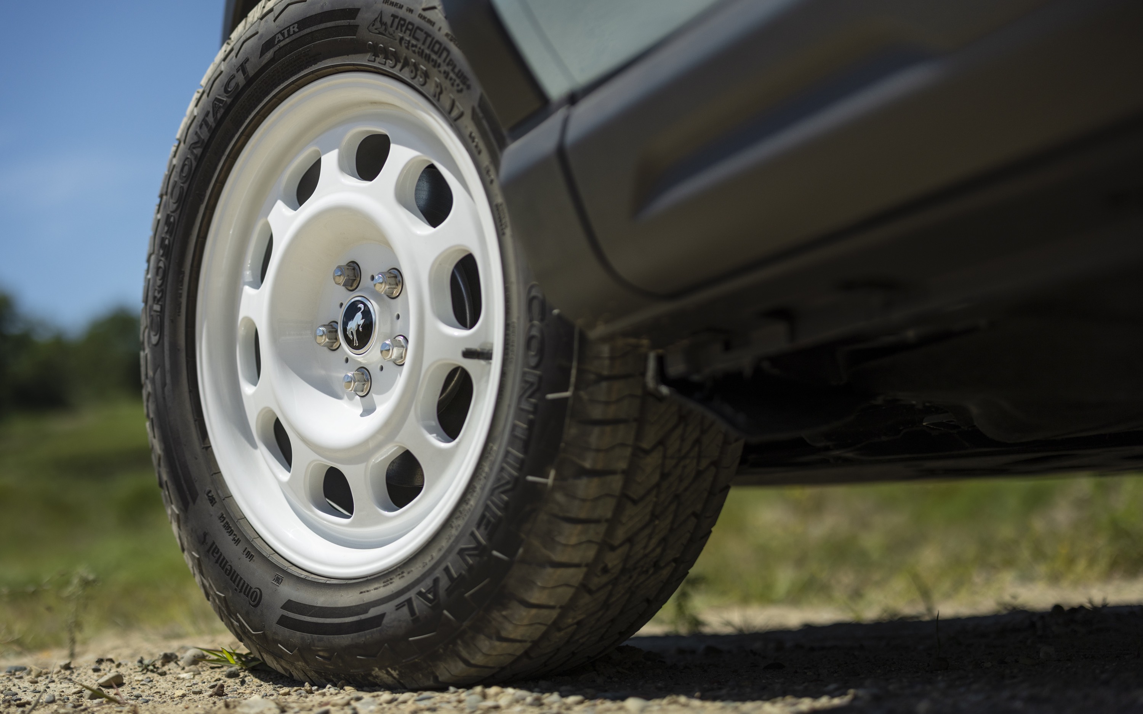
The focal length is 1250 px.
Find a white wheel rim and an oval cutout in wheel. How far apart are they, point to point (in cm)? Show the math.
White wheel rim: at (316, 302), depth ≈ 119.1 cm
Oval cutout in wheel: at (465, 291), depth ≈ 107.7 cm
Gap in the image plane ≈ 15.3 cm
Depth gap = 119.1 - 107.7 = 11.4 cm
Total distance = sqrt(gap in the image plane^2 + depth gap^2) = sqrt(15.3^2 + 11.4^2) = 19.1 cm
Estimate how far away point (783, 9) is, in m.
0.773
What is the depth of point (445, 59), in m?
0.995
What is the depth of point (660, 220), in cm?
82.7
